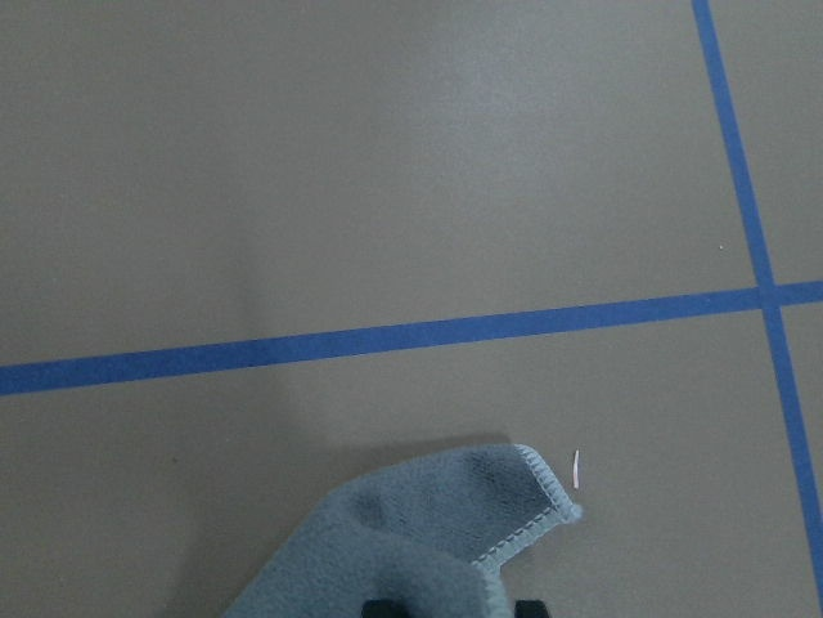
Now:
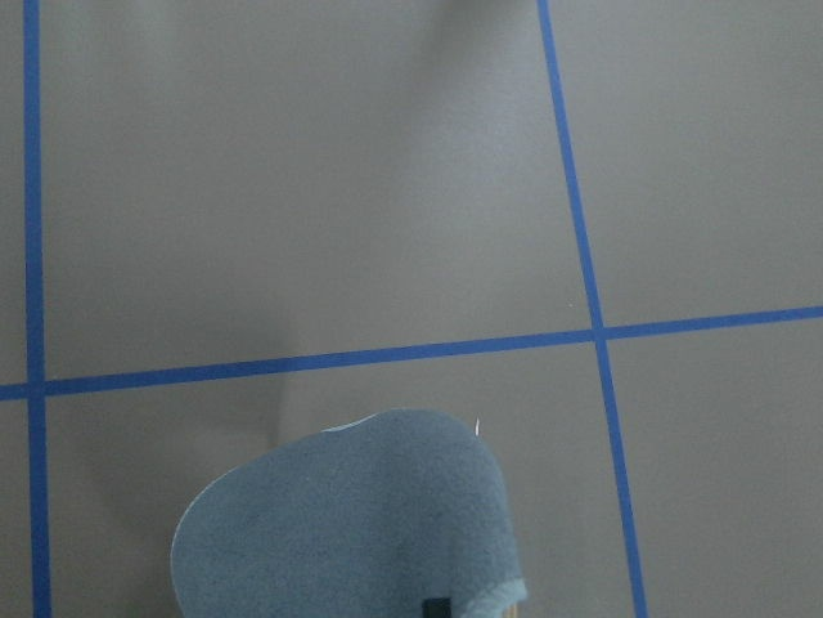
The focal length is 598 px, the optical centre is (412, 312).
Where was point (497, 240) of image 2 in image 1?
[596, 137]
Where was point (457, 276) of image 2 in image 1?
[531, 197]
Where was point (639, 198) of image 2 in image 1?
[817, 76]
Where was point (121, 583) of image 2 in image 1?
out of view
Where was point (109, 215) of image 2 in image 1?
out of view
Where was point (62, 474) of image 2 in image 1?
out of view
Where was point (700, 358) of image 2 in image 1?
out of view
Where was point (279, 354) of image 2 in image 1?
[216, 337]
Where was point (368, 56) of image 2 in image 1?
out of view
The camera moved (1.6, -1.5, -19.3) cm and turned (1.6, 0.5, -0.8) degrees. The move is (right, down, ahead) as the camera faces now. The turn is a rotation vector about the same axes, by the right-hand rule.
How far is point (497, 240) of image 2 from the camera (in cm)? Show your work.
Match in image 1: (596, 137)
Lens distortion: small
With the camera's turn undone = (596, 137) rotated by (-1.6, -0.5, 0.8) degrees = (591, 158)
Disparity in x = 591 - 497 = 94 px
Pixels from centre = 591 - 412 = 179 px
Depth = (focal length × move right - pixels from centre × move ahead) / disparity = (598 × 1.6 - 179 × (-19.3)) / 94 = (956.8 - (-3454.7)) / 94 = 4411.5 / 94 = 46.9 cm
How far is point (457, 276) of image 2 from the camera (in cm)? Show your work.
Match in image 1: (531, 197)
Lens distortion: small
With the camera's turn undone = (531, 197) rotated by (-1.6, -0.5, 0.8) degrees = (526, 216)
Disparity in x = 526 - 457 = 69 px
Pixels from centre = 526 - 412 = 114 px
Depth = (focal length × move right - pixels from centre × move ahead) / disparity = (598 × 1.6 - 114 × (-19.3)) / 69 = (956.8 - (-2200.2)) / 69 = 3157 / 69 = 45.8 cm
